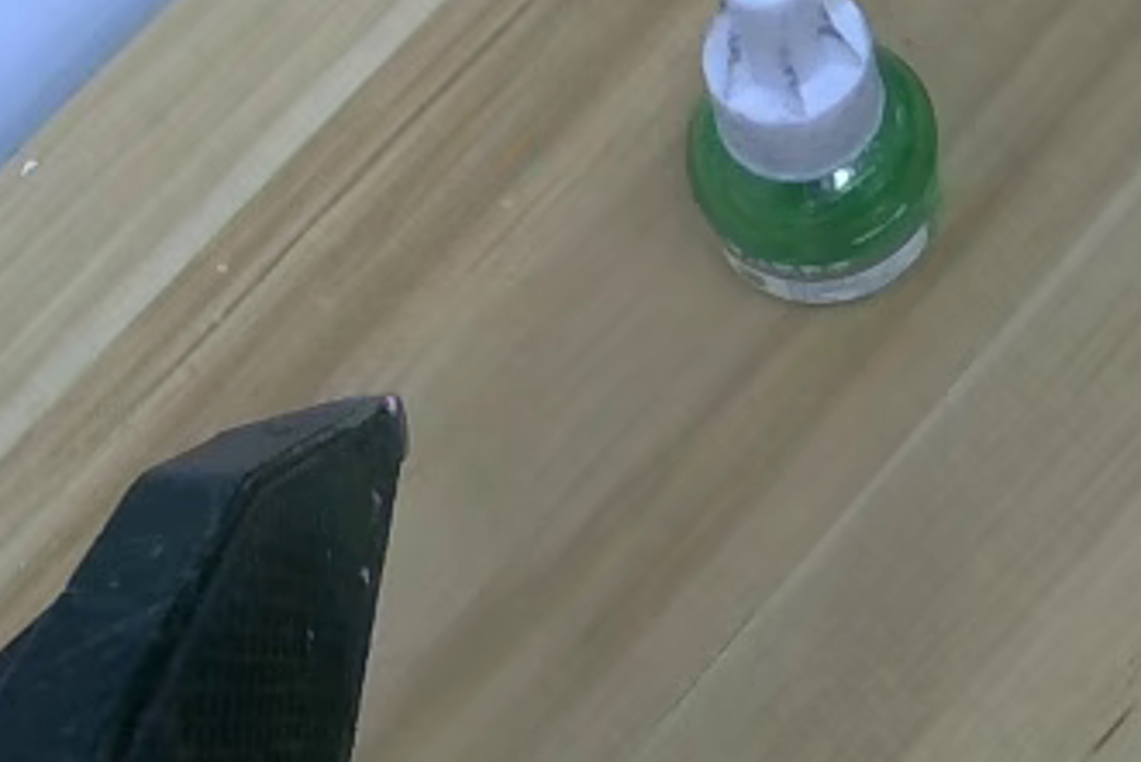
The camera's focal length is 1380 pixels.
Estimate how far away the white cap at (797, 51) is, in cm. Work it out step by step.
True span ≈ 2.9 cm
Edge pixels: (704, 75), (871, 33)
Apparent span = √((871 − 704)² + (75 − 33)²) = 172 px
Distance from the camera = focal length × true span / apparent span = 1380 × 2.9 / 172 = 23.3 cm
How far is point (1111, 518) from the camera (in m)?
0.268
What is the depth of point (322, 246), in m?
0.325
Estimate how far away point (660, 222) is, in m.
0.308
